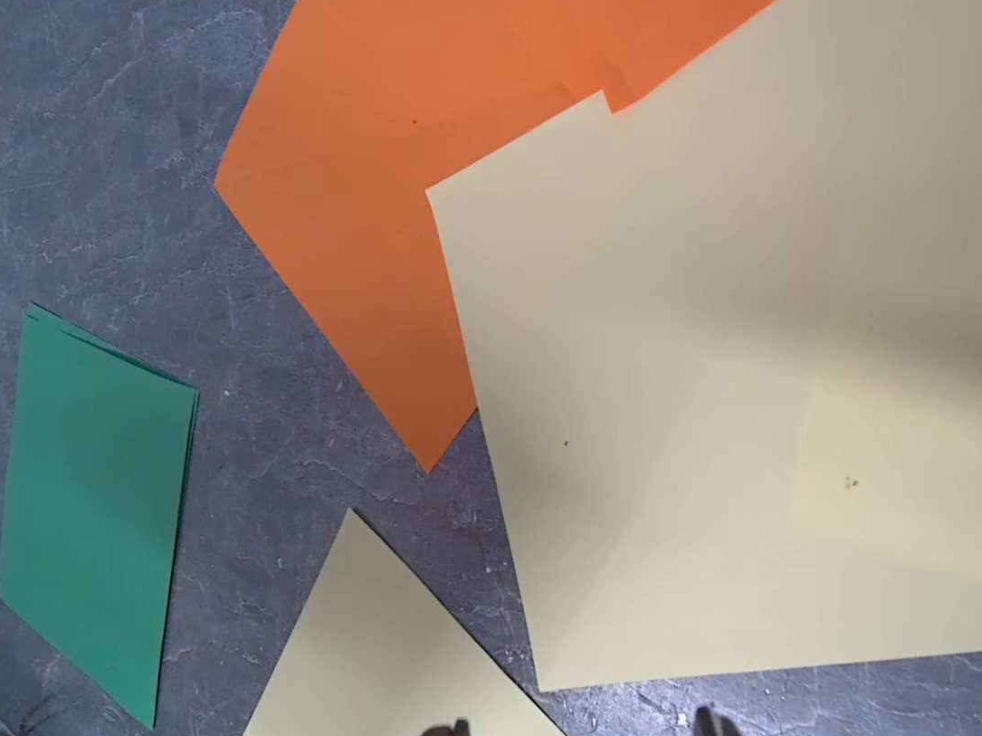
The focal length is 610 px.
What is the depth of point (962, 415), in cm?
16.9
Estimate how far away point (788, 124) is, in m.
0.187
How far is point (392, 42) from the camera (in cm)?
25.6
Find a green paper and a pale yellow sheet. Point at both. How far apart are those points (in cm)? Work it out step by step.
Green paper: at (104, 412), depth ≈ 36.3 cm
Pale yellow sheet: at (810, 427), depth ≈ 18.7 cm
Difference across the image ≈ 35.2 cm
Depth difference = 36.3 - 18.7 = 17.6 cm
Distance = sqrt(difference across the image^2 + depth difference^2) = sqrt(35.2^2 + 17.6^2) = 39.4 cm
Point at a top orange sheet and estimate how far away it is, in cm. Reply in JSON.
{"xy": [471, 15], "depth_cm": 23.7}
